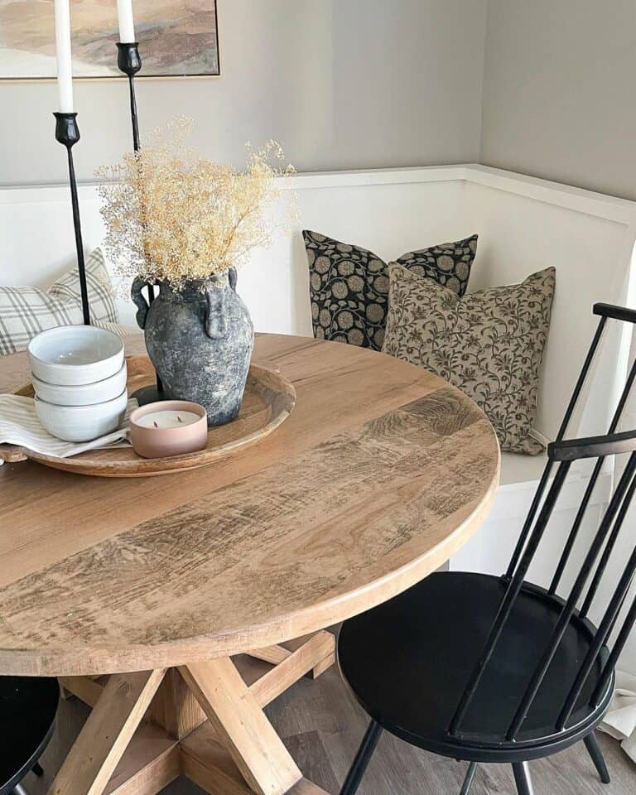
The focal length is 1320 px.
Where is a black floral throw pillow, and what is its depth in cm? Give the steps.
Location: (367, 284)
Edges: (312, 301), (473, 257)
Span in pixels = sqrt((473 - 312)^2 + (301 - 257)^2) = 167 px
True span ≈ 39.1 cm
Distance = focal length * true span / span in pixels = 1320 * 39.1 / 167 = 309.1 cm
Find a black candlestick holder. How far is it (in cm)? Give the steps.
Location: (132, 69)
Edges: (124, 41), (151, 402)
Span in pixels = sqrt((151 - 124)^2 + (402 - 41)^2) = 362 px
True span ≈ 54.9 cm
Distance = focal length * true span / span in pixels = 1320 * 54.9 / 362 = 200.2 cm
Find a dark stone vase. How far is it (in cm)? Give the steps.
Location: (199, 343)
Edges: (166, 281), (228, 421)
Span in pixels = sqrt((228 - 166)^2 + (421 - 281)^2) = 153 px
True span ≈ 23.0 cm
Distance = focal length * true span / span in pixels = 1320 * 23.0 / 153 = 198.4 cm
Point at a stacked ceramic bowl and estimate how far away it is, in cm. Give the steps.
Location: (79, 381)
Edges: (69, 325), (88, 440)
Span in pixels = sqrt((88 - 69)^2 + (440 - 325)^2) = 117 px
True span ≈ 17.2 cm
Distance = focal length * true span / span in pixels = 1320 * 17.2 / 117 = 194.1 cm
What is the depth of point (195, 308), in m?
1.959
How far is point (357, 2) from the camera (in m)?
3.138
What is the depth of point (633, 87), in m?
2.635
